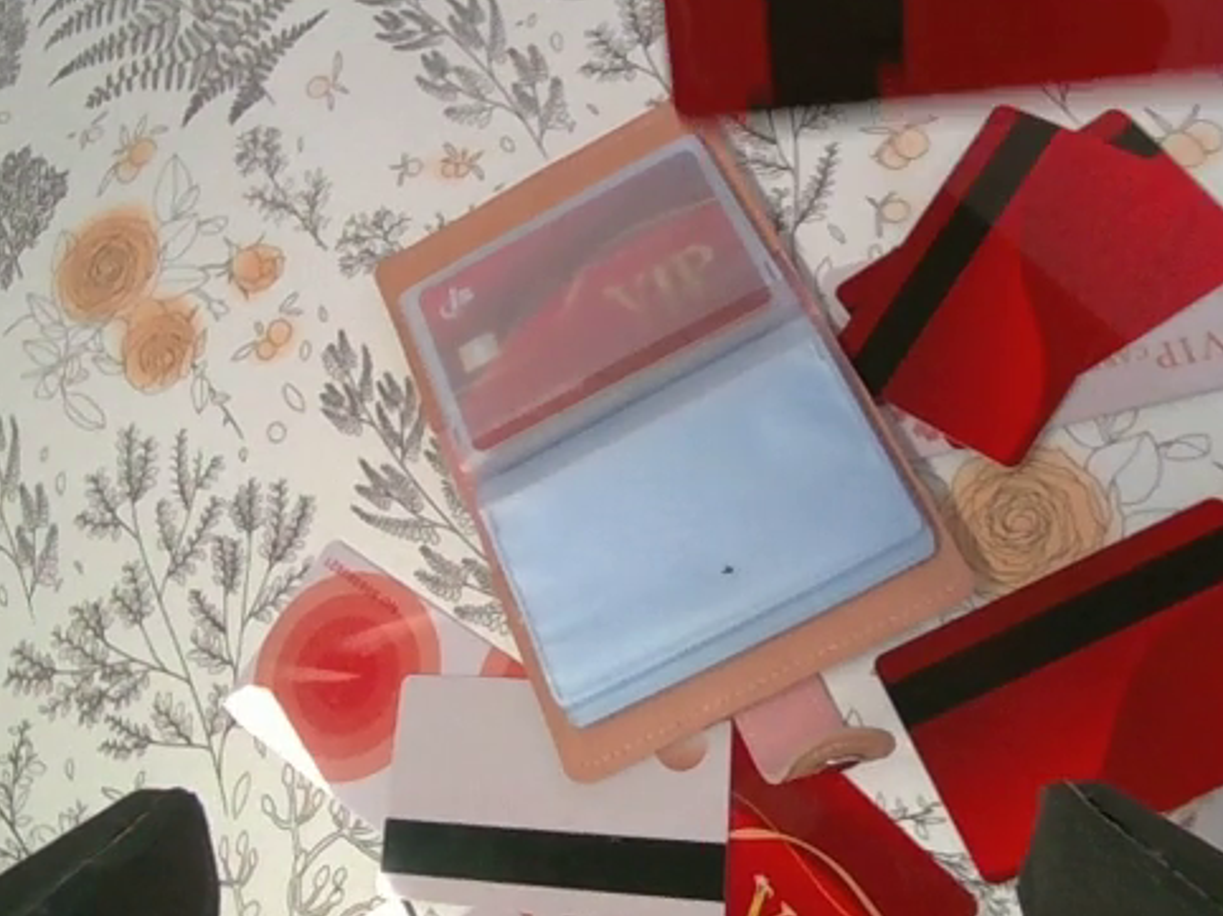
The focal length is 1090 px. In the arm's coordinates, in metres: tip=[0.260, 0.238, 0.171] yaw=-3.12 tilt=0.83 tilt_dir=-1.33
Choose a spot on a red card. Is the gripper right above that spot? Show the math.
Red card: at (1145, 678)
Spot straight below the gripper: (812, 860)
Offset right in the image ≈ 0.074 m
Offset up in the image ≈ 0.036 m
Image right, in the arm's axes = (cos(yaw), sin(yaw)) = (cos(-3.12), sin(-3.12)) = (-1.000, -0.022)
Image up, in the arm's axes = (-sin(yaw), cos(yaw)) = (0.022, -1.000)
Move = offset right × image right + offset up × image up = 0.074 × (-1.000, -0.022) + 0.036 × (0.022, -1.000) = (-0.073, -0.038) m
Goal = tip + move = (0.260, 0.238) + (-0.073, -0.038) = (0.187, 0.200) m
Distance to move = √((-0.073)² + (-0.038)²) = 0.082 m
Lined up (within 0.02 m)? 0.082 ≥ 0.02, so no
